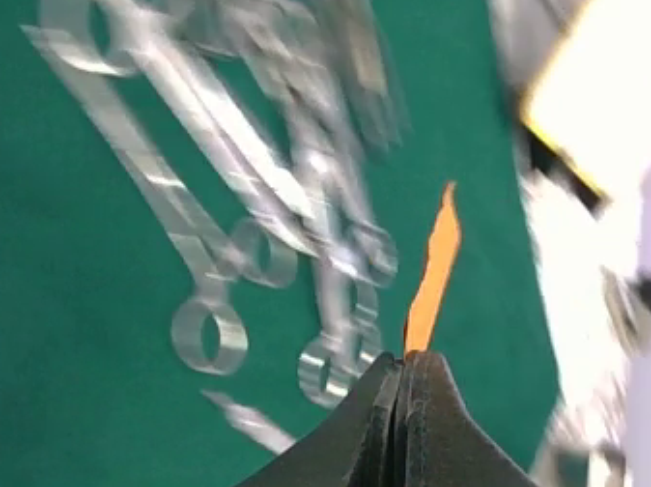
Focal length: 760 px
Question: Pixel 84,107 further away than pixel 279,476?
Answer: yes

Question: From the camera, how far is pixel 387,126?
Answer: Somewhere near 39 centimeters.

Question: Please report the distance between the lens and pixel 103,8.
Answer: 24 centimeters, roughly.

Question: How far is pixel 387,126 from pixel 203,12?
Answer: 13 centimeters or so.

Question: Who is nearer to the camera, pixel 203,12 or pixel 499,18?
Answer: Pixel 203,12 is the nearer one.

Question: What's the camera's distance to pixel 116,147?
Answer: It's roughly 25 centimeters from the lens.

